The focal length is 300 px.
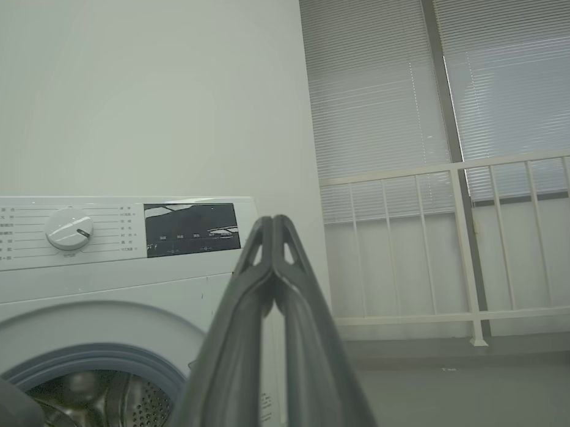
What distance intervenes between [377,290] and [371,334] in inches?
11.54

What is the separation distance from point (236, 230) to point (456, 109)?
73.13 inches

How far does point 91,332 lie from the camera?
0.412 m

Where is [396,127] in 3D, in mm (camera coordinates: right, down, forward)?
(722, -555, 1912)

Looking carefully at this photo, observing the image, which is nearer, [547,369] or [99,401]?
[99,401]

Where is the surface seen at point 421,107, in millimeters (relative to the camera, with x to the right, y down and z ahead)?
(869, -674, 1868)

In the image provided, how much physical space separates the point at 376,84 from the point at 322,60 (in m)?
0.404

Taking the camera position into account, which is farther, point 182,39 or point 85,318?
point 182,39

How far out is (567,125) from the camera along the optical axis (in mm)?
1656

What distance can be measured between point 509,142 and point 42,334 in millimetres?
2232

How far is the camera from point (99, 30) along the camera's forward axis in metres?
0.998

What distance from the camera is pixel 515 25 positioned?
172.0 cm

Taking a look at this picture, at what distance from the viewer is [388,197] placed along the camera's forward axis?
1.934 metres

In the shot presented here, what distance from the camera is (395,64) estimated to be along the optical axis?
1904 mm

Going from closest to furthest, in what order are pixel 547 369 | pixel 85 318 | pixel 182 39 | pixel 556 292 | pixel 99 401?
pixel 85 318 → pixel 99 401 → pixel 182 39 → pixel 547 369 → pixel 556 292

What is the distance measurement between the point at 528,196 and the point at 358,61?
1.331 metres

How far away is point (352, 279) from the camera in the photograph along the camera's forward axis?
2.006 m

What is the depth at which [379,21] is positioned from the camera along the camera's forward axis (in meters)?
1.928

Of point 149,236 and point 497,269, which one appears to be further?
point 497,269

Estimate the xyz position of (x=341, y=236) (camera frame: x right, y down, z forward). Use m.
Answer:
(0.377, 0.158, 2.022)

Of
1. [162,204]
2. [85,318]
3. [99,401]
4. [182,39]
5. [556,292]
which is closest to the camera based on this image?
[85,318]

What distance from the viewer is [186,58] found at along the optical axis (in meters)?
1.106

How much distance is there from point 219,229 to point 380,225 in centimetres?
161.6
